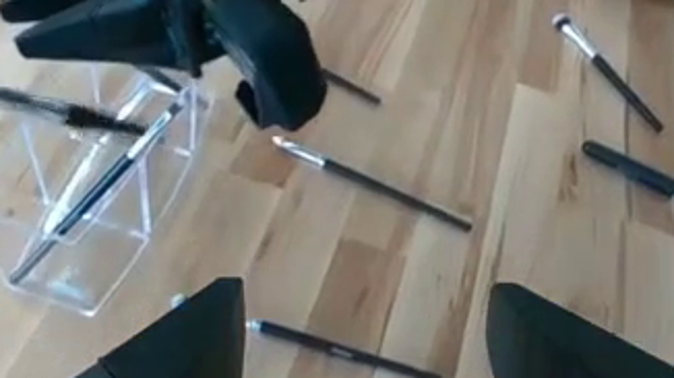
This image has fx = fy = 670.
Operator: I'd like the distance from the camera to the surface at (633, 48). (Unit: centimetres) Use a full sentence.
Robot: The surface at (633, 48) is at a depth of 58.4 centimetres.
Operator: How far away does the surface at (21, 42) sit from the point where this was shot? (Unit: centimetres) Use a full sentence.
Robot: In camera coordinates, the surface at (21, 42) has a depth of 28.7 centimetres.
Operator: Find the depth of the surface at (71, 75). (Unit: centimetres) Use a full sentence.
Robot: The depth of the surface at (71, 75) is 46.0 centimetres.
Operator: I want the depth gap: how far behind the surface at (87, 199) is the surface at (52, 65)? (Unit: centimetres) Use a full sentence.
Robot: The depth of the surface at (52, 65) exceeds that of the surface at (87, 199) by 12.5 centimetres.
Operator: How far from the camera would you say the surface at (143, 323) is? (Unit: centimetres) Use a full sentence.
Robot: The surface at (143, 323) has a depth from the camera of 36.2 centimetres.
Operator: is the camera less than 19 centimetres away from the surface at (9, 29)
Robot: No.
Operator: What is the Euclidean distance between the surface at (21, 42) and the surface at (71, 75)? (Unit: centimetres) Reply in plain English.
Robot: Straight-line distance, the surface at (21, 42) to the surface at (71, 75): 18.0 centimetres.
